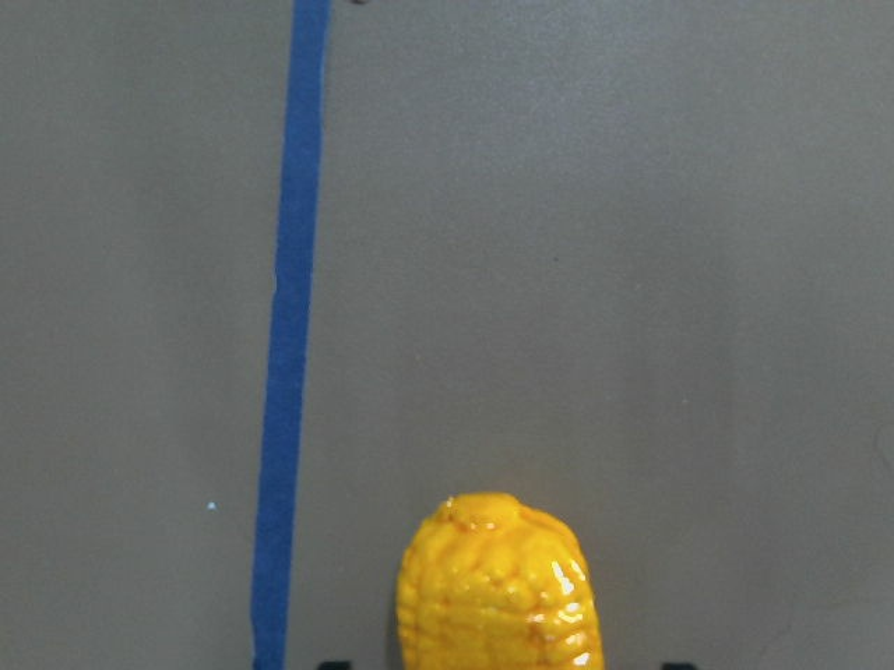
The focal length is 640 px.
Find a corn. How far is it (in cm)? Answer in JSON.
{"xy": [495, 593], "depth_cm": 13.7}
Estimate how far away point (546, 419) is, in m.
0.17
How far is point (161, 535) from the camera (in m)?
0.17
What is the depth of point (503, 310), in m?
0.17
